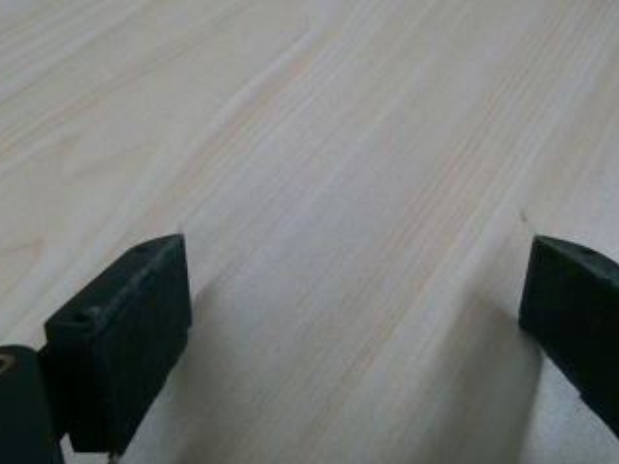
Please report the distance between the lens and point x=190, y=122. (in cm)
Answer: 13.3 cm
Please report the distance between the lens and point x=358, y=31. (in cm)
Answer: 15.3 cm
Please report the distance between the lens and point x=16, y=246. (in cm)
Answer: 11.3 cm
Please report the distance between the lens and point x=204, y=198. (in cm)
Answer: 12.0 cm
Please report the distance between the lens and point x=302, y=414. (in cm)
Answer: 9.2 cm
Please report the distance between the lens and point x=351, y=277. (in cm)
Answer: 10.7 cm
